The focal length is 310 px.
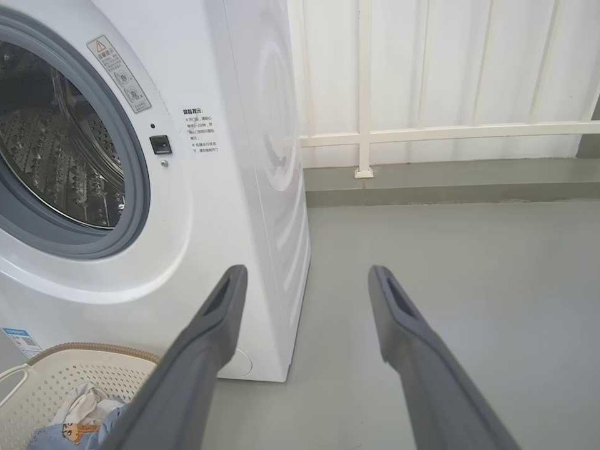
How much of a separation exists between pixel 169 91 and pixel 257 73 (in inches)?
5.59

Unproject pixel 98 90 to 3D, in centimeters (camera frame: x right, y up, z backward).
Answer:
(-21.9, 14.6, -32.9)

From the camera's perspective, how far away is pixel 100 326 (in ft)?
1.727

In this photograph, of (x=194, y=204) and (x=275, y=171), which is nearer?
(x=194, y=204)

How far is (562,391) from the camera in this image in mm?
496

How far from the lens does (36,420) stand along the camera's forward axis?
0.492 meters

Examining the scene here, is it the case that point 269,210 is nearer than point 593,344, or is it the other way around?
point 269,210

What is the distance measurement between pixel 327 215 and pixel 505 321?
630 mm

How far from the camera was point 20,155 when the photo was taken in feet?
1.711

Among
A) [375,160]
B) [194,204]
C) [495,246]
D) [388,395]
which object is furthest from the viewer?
[375,160]

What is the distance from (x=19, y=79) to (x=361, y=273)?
2.654 feet

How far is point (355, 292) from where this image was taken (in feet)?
2.488

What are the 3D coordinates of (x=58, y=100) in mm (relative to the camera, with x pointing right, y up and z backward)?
(-502, 258, -623)

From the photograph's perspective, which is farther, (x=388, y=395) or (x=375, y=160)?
(x=375, y=160)

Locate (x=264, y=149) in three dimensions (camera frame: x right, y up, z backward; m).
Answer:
(-0.051, 0.106, -0.434)

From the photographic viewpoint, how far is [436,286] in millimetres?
747

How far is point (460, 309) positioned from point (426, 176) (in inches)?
24.19

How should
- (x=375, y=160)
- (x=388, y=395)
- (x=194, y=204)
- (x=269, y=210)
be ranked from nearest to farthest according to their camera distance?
(x=194, y=204) < (x=269, y=210) < (x=388, y=395) < (x=375, y=160)

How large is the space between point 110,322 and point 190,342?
54.8 centimetres

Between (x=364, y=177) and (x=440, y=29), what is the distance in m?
0.526

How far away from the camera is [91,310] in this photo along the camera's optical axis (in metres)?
0.505

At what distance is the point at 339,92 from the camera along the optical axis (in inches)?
42.92

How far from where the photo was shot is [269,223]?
45.3 cm
